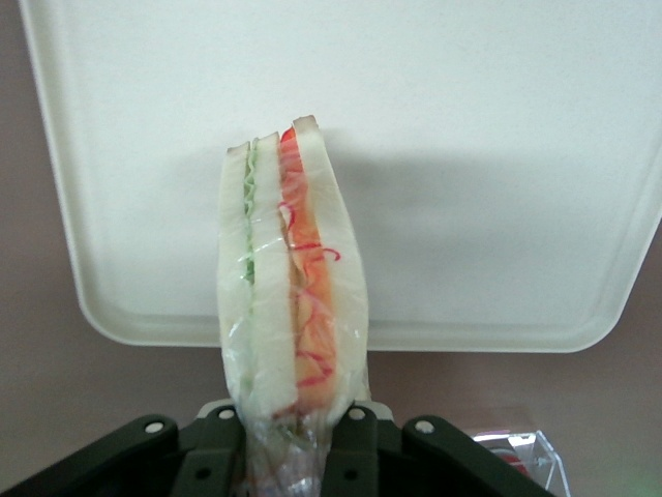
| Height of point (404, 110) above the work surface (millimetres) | 0 |
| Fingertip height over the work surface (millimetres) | 117 |
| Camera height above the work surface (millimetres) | 246 |
